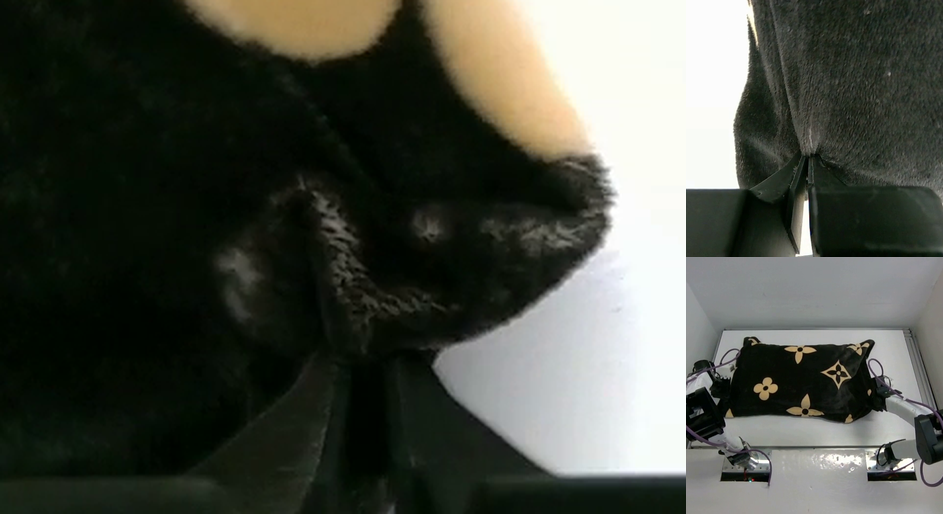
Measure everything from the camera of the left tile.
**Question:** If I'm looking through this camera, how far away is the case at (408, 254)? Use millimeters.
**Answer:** 129 mm

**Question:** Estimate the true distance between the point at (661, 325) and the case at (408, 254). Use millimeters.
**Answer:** 56 mm

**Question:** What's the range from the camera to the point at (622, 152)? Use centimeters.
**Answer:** 13.6 cm

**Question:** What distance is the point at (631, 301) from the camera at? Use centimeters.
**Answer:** 14.7 cm

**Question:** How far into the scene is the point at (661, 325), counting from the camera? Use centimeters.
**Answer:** 14.8 cm

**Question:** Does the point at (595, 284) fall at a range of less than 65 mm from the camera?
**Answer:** no

